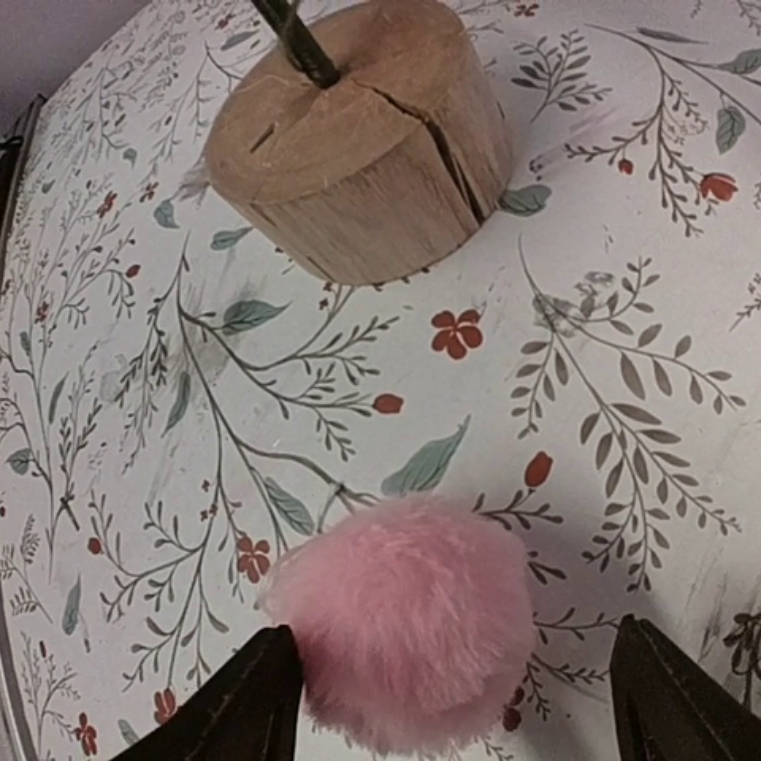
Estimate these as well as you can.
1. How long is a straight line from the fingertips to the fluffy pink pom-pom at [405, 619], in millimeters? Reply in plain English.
The straight-line distance between the gripper tips and the fluffy pink pom-pom at [405, 619] is 12 millimeters.
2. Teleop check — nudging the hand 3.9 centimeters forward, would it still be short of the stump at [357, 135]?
Yes.
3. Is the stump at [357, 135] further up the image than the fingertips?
Yes.
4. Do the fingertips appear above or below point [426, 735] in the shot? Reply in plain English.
The fingertips appear above point [426, 735] in the shot.
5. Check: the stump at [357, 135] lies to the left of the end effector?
Yes.
